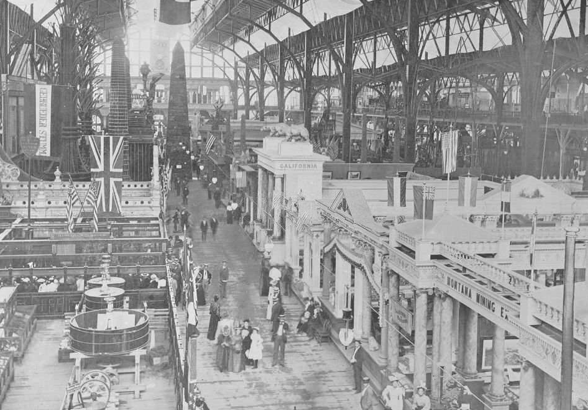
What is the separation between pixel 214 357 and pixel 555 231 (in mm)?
9080

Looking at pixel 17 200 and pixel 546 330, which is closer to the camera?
pixel 546 330

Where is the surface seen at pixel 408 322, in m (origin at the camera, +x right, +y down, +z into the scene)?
(2.67, 2.72, 19.62)

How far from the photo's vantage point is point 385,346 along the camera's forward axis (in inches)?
760

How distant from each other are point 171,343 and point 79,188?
69.7 feet

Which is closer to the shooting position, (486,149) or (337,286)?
(337,286)

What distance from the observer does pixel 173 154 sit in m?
61.1

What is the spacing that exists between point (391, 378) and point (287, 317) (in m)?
8.75

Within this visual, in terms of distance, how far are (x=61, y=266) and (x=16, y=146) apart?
2876 cm

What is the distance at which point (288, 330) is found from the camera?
24266mm

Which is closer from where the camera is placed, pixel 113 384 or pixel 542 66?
pixel 113 384

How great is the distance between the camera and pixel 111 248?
30.1 meters

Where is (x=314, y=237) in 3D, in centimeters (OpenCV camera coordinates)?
(66, 104, 2694)

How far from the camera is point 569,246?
894 centimetres

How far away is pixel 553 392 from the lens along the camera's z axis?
11366 mm

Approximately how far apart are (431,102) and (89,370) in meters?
45.3

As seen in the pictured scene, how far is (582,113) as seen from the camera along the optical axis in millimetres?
41473

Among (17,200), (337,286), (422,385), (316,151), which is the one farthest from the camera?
(316,151)

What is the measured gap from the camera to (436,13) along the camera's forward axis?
139ft

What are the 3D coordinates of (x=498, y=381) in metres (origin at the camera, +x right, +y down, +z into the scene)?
(3.77, 3.24, 15.50)

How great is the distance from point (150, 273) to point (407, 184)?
1026 cm

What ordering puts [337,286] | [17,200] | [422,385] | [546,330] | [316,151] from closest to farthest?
[546,330], [422,385], [337,286], [17,200], [316,151]

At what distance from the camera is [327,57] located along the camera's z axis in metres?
78.5
